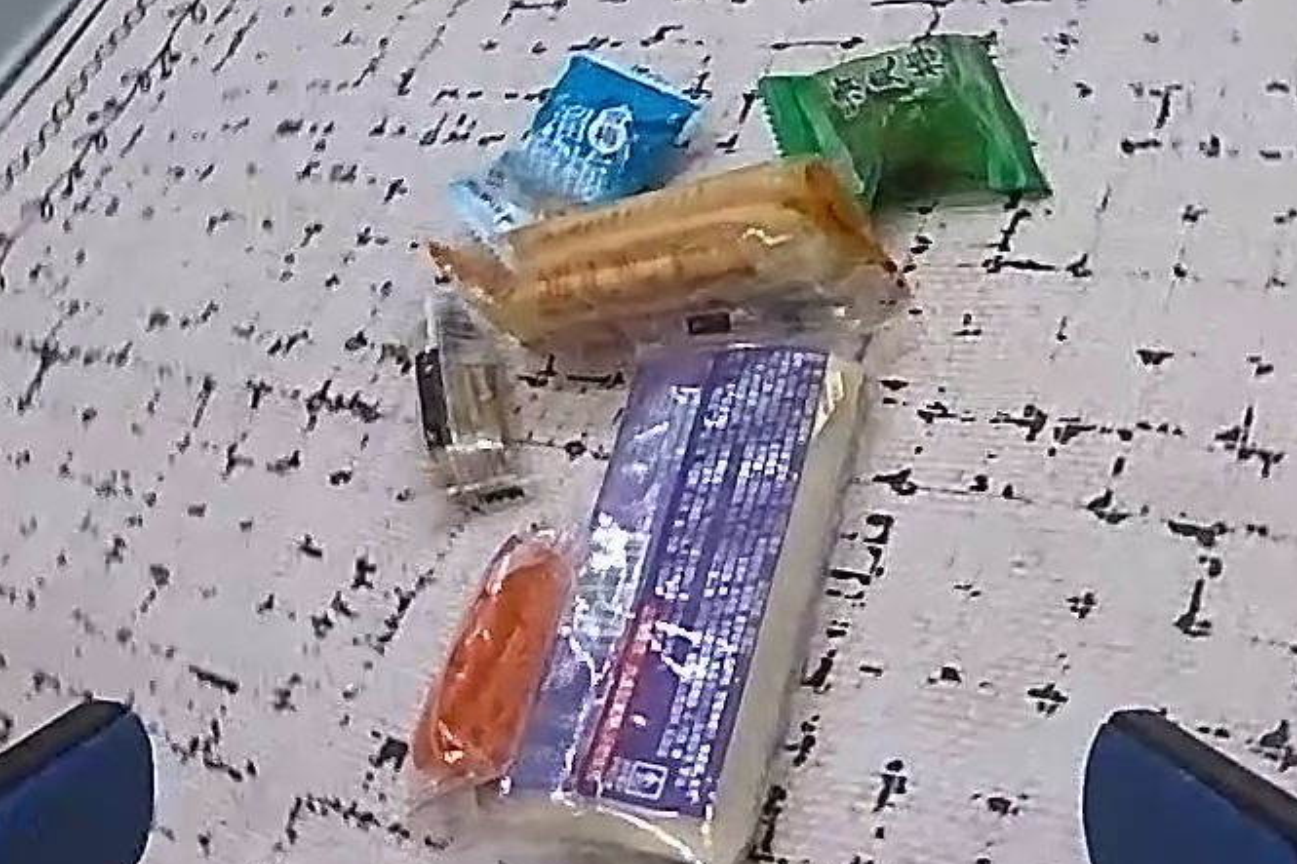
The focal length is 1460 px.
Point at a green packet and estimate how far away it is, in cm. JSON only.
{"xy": [900, 121], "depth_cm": 31.5}
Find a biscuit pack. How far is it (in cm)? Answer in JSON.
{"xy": [671, 254], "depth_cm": 29.9}
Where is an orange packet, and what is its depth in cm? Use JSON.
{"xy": [496, 664], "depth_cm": 27.0}
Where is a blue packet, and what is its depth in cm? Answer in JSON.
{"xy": [597, 137], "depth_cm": 36.5}
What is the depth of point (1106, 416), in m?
0.268
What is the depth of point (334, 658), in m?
0.317
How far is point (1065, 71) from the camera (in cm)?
33.5
